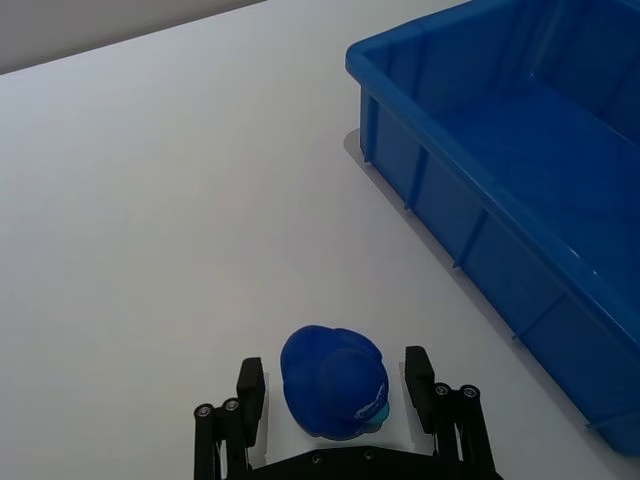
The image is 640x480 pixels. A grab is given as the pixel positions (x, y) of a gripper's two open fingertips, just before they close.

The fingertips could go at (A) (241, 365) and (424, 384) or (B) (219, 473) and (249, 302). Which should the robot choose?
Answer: A

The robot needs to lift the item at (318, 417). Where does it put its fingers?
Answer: [[256, 381], [407, 379]]

